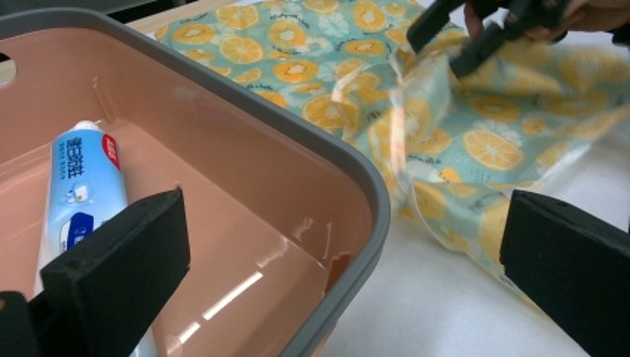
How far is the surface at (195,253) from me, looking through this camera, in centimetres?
19.9
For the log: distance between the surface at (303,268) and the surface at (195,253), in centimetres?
6.8
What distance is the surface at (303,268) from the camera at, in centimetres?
19.6
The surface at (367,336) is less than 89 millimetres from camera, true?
No.
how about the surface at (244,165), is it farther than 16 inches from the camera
No.
